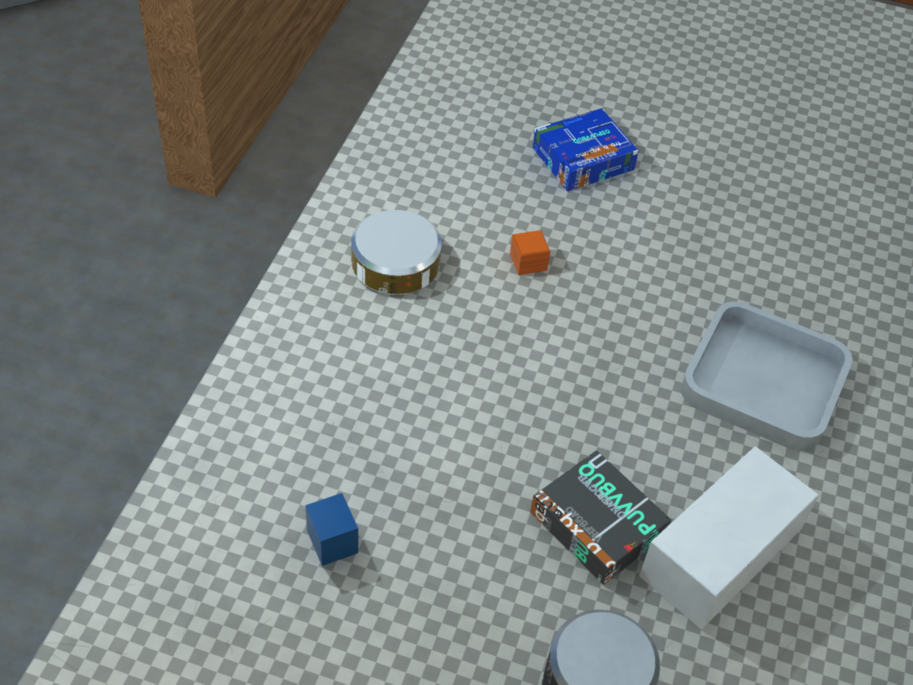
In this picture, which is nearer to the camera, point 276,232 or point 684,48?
point 684,48

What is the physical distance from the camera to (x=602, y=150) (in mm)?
1278

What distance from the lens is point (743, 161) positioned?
1.322 m

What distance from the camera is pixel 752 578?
99.9cm

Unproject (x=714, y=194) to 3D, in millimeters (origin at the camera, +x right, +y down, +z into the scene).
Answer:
(265, -152, 1287)

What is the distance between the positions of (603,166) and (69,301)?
1152 millimetres

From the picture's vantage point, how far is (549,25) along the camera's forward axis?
1454 mm

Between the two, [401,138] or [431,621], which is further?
[401,138]

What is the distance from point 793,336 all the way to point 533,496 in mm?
317

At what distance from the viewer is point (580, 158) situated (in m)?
1.268

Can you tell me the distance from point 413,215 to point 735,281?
31.7 cm

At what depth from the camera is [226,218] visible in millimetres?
2240

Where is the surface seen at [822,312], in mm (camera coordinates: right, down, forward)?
(349, -29, 1191)

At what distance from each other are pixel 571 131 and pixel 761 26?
1.114 ft

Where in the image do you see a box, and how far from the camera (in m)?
(727, 536), 0.962 m

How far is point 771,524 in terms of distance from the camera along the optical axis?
0.972 metres

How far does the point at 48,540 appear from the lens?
71.17 inches

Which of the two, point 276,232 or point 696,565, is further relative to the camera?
point 276,232
